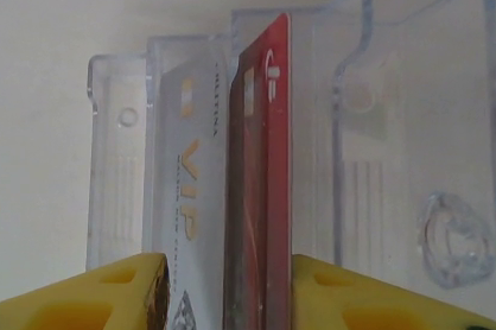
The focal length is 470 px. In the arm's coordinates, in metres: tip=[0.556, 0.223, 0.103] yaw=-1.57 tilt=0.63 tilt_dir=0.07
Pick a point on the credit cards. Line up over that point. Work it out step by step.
Credit cards: at (261, 179)
Where the gripper would land: (232, 232)
Offset right in the image ≈ 0.007 m
Offset up in the image ≈ 0.019 m
Image right, in the arm's axes = (cos(yaw), sin(yaw)) = (cos(-1.57), sin(-1.57)) = (0.001, -1.000)
Image up, in the arm's axes = (-sin(yaw), cos(yaw)) = (1.000, 0.001)
Move = offset right × image right + offset up × image up = 0.007 × (0.001, -1.000) + 0.019 × (1.000, 0.001) = (0.019, -0.007) m
Target = tip + move = (0.556, 0.223) + (0.019, -0.007) = (0.575, 0.216) m
Length of the move = √(0.019² + (-0.007)²) = 0.02025 m
Already lined up (within 0.02 m)? 0.02025 ≥ 0.02, so no
